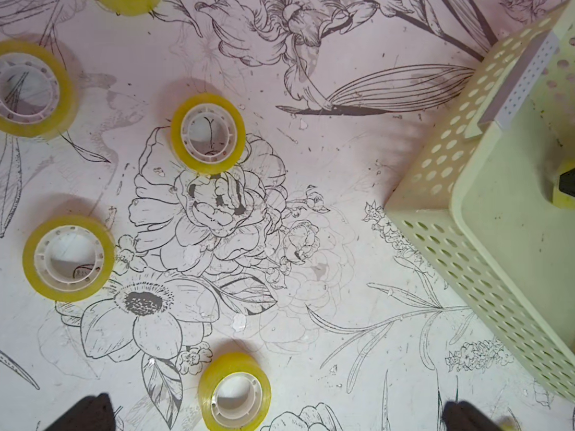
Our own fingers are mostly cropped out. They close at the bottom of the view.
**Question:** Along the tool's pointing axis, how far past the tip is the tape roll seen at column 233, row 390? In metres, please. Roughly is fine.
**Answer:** Still 0.11 metres.

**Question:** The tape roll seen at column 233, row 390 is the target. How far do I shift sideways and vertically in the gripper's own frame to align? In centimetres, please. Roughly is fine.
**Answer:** You'd move 3 centimetres left and 13 centimetres down.

